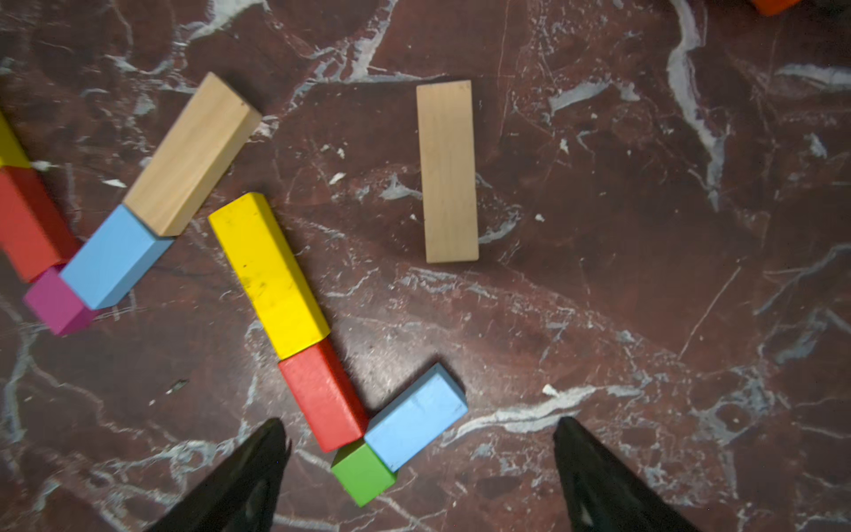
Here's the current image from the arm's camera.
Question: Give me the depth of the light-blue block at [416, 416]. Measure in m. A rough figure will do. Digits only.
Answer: 0.18

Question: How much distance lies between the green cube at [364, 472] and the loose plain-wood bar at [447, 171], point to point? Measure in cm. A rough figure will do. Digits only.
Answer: 18

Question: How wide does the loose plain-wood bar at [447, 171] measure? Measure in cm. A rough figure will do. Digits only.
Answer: 3

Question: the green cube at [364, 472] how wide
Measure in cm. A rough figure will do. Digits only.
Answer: 4

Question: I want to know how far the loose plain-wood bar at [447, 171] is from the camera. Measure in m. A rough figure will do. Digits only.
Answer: 0.17

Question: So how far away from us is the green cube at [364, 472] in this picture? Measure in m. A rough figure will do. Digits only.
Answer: 0.18

